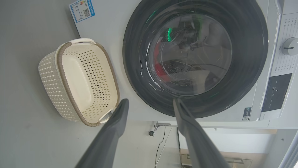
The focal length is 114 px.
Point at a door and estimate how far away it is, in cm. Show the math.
Location: (244, 69)
Endpoints: (123, 59), (265, 59)
Size in pixels = 265 - 123 = 142 px
Physical size ~ 45.6 cm
Depth = focal length * physical size / size in pixels = 114 * 45.6 / 142 = 36.6 cm
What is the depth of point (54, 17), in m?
0.42
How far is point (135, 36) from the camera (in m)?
0.40
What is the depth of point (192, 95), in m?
0.47
